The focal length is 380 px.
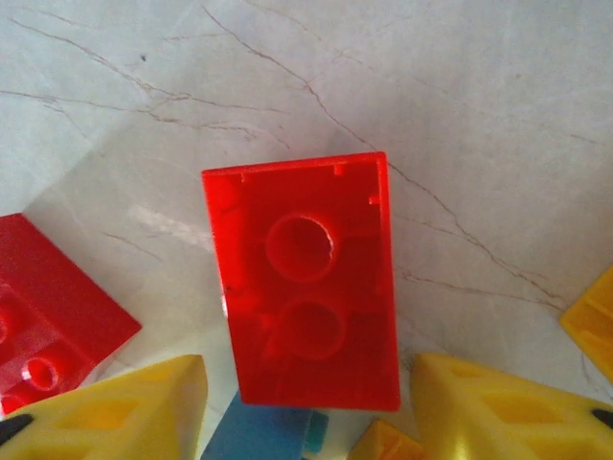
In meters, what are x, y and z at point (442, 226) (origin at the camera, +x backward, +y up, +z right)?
(-0.082, 0.001, 0.031)

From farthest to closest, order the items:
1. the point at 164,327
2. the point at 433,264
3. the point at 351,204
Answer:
the point at 164,327
the point at 433,264
the point at 351,204

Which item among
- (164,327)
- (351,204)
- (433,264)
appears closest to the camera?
(351,204)

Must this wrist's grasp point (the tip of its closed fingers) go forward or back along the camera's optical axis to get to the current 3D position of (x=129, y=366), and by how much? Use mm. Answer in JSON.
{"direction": "forward", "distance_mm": 19}

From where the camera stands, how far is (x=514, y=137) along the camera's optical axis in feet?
0.245

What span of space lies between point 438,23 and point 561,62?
0.024 metres

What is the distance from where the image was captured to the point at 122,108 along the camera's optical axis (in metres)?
0.091

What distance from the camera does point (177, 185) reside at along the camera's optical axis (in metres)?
0.093

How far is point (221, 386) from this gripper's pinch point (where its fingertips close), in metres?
0.029

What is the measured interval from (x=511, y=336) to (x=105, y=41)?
0.381 feet

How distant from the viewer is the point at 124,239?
0.100m

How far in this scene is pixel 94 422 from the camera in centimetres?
7.1

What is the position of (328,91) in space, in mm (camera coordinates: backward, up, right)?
(-80, 30, 6)

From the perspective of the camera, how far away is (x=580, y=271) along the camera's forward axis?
0.258ft

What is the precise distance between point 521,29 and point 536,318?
0.197 feet

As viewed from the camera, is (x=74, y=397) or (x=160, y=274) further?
(x=160, y=274)

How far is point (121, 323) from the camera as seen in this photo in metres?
0.102

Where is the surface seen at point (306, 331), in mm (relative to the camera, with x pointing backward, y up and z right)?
(-71, -19, 1)

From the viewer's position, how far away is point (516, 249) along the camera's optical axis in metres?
0.080

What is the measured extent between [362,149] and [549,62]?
0.038m

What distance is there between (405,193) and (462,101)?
2.1cm

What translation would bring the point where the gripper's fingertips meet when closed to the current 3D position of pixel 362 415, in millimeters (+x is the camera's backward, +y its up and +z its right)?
(-7, -14, 15)

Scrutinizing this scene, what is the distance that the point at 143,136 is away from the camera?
0.091 meters

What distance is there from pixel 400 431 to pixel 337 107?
0.083 metres

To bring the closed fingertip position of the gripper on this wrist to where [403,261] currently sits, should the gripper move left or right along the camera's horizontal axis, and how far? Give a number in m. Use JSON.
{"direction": "right", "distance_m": 0.022}

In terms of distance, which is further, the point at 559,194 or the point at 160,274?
the point at 160,274

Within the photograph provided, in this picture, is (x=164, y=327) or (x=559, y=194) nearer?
(x=559, y=194)
